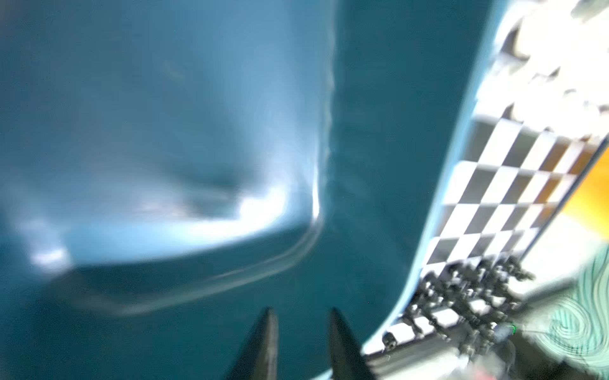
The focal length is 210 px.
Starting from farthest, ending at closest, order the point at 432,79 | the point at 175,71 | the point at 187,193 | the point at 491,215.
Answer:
the point at 491,215 > the point at 187,193 > the point at 175,71 > the point at 432,79

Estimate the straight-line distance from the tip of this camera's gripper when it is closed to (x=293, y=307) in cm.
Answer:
2.8

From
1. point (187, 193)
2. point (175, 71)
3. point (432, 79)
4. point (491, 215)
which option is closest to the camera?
point (432, 79)

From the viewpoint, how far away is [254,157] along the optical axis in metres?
0.112

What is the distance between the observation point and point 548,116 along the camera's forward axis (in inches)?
5.95

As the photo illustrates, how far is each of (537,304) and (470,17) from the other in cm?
64.6

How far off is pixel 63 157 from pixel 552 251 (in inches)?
22.39

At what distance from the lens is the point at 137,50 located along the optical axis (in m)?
0.079

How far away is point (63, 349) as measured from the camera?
0.298 ft

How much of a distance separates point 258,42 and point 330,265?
0.114 metres

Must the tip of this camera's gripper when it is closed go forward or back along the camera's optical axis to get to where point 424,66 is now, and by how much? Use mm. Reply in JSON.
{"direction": "back", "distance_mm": 27}

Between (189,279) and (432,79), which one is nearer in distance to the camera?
(432,79)

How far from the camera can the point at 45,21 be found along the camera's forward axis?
2.71 inches

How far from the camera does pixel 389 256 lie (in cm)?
9.8

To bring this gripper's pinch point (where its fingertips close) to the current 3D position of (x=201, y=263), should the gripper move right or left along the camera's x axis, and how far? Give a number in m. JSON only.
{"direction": "left", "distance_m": 0.056}

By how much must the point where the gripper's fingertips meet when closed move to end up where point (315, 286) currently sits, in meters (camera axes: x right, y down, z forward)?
(0.010, 0.000, 0.032)

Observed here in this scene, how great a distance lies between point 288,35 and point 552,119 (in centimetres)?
19.7

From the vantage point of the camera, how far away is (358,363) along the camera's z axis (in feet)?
0.208

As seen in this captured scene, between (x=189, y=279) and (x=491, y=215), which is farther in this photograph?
(x=491, y=215)

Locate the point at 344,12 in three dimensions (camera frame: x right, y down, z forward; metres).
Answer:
(0.019, -0.073, 0.091)

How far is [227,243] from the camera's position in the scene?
0.127 meters

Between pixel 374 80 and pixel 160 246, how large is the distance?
0.425 feet

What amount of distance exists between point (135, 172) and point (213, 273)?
67mm

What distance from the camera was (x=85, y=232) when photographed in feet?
0.328

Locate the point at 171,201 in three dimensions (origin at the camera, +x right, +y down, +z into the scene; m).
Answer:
(-0.064, 0.003, 0.107)

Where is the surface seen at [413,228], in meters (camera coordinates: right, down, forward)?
(0.045, 0.012, 0.084)
